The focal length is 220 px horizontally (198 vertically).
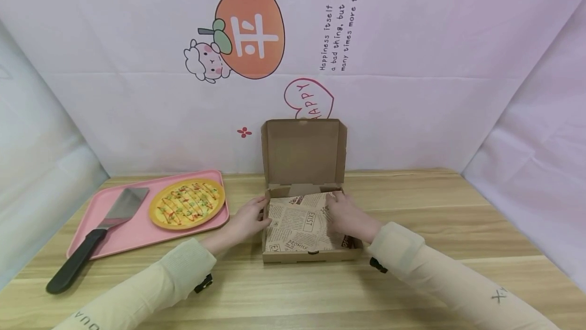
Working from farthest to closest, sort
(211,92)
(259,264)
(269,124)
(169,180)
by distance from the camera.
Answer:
(169,180) → (269,124) → (211,92) → (259,264)

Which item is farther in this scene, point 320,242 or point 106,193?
point 106,193

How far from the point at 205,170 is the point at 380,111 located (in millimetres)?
493

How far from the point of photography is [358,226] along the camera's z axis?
357 mm

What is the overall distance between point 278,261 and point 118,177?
54.0cm

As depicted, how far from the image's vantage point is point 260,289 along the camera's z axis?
0.383 m

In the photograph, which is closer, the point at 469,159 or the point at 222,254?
the point at 222,254

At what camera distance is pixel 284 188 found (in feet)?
1.827

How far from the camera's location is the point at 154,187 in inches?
22.55

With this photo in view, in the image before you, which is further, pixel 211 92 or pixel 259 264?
pixel 211 92

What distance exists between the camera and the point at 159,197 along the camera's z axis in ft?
1.773

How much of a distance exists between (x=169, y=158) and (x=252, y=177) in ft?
0.751

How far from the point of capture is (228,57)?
427 mm

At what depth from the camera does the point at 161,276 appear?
0.285m

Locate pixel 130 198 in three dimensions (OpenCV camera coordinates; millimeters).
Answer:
(-505, 114, 689)

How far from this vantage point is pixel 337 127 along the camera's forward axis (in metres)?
0.542

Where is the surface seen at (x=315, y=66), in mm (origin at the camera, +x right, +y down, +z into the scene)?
(45, -219, 450)

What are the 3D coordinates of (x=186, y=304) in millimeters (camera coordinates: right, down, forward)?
(-173, 254, 364)

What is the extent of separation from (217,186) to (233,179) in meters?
0.056

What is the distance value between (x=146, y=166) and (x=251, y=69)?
423 mm

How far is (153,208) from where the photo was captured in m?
0.516

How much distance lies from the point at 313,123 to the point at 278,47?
19.6cm

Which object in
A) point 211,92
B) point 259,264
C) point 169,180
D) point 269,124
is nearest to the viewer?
point 259,264
